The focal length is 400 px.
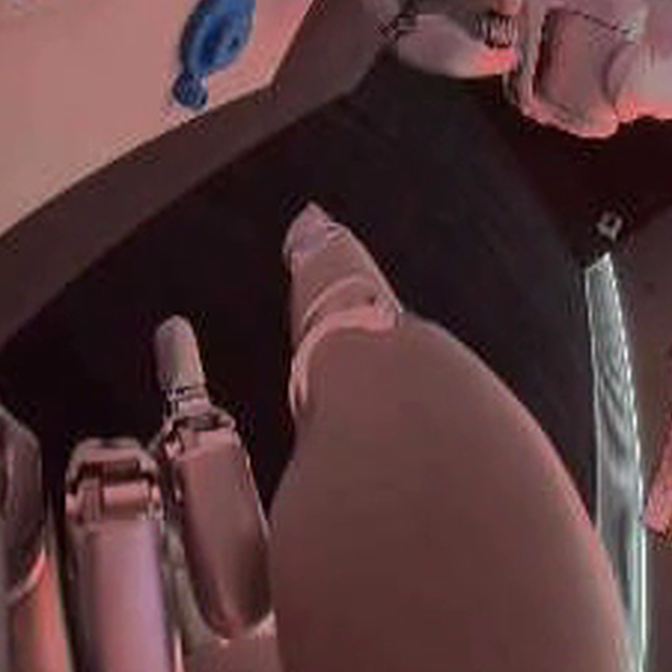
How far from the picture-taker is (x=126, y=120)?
232 mm

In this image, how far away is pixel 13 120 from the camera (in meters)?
0.143

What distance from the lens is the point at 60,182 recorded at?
0.685 feet

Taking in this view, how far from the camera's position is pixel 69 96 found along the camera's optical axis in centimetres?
17.0

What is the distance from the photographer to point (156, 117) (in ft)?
0.860

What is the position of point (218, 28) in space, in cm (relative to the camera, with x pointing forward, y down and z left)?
(23.5, -16.8, 7.4)

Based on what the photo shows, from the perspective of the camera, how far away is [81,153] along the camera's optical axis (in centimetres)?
21.1

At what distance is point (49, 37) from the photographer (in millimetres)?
131

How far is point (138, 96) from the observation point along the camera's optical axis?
0.742 feet

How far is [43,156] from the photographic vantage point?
179 millimetres
